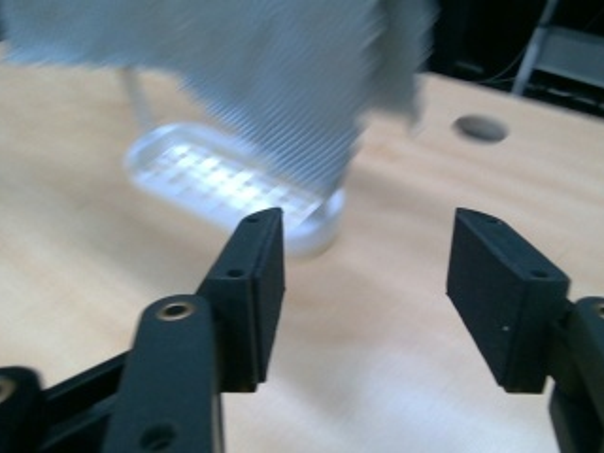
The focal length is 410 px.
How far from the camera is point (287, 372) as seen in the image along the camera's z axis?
0.684 feet

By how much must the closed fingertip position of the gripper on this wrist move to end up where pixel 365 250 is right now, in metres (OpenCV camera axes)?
(0.024, 0.009, 0.156)

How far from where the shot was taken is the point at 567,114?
15.51 inches

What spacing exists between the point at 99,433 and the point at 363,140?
0.329 metres

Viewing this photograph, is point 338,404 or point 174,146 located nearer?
point 338,404

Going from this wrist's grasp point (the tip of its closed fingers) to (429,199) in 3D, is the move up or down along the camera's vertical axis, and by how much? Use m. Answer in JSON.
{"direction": "up", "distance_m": 0.027}

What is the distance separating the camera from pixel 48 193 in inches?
12.42

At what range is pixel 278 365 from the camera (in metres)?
0.212

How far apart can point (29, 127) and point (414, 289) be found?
36.2 centimetres

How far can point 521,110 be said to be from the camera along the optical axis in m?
0.401

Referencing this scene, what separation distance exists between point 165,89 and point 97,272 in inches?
9.64

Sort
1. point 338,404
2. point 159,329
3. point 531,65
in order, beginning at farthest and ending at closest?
point 531,65
point 338,404
point 159,329

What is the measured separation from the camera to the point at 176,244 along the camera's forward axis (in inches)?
10.83

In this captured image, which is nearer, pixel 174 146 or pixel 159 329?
pixel 159 329

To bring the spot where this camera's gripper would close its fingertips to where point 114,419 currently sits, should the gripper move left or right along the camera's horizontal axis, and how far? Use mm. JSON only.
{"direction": "left", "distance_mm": 40}

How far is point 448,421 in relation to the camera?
0.615 feet

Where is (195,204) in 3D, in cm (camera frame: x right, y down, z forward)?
(-7.0, -1.4, 28.0)

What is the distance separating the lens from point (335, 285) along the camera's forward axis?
0.247 m

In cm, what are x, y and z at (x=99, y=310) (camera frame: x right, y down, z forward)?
(-11.3, 4.7, 23.9)

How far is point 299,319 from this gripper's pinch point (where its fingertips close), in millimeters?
129

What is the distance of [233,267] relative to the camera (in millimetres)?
77

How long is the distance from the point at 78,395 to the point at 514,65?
2.004 metres

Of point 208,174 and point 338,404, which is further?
point 208,174

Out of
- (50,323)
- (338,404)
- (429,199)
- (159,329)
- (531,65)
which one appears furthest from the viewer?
(531,65)

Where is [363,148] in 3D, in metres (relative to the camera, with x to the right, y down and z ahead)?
(0.054, -0.068, 0.354)

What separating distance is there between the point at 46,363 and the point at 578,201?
1.189ft

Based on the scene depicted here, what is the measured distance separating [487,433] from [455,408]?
0.056 feet
